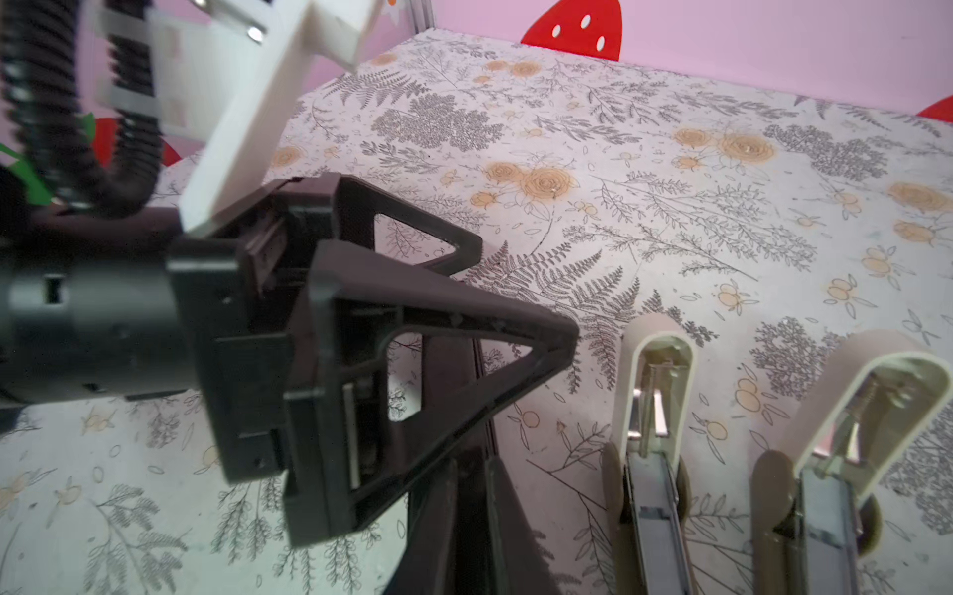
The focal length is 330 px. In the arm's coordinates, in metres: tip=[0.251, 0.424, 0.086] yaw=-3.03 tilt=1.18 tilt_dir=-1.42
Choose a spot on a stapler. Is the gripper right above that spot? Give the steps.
Stapler: at (643, 469)
Where the gripper would land: (466, 479)
Error right in the image ~ 0.068 m
Error up in the image ~ 0.013 m
Image right, in the arm's axes = (cos(yaw), sin(yaw)) = (cos(-3.03), sin(-3.03)) = (-0.994, -0.111)
Image up, in the arm's axes = (-sin(yaw), cos(yaw)) = (0.111, -0.994)
Move = error right * image right + error up * image up = 0.068 * (-0.994, -0.111) + 0.013 * (0.111, -0.994) = (-0.066, -0.020) m
Goal = tip + move = (0.251, 0.424) + (-0.066, -0.020) = (0.185, 0.404) m
Length of the move = sqrt((-0.066)**2 + (-0.020)**2) = 0.069 m
Lined up (within 0.02 m)? 0.069 >= 0.02, so no
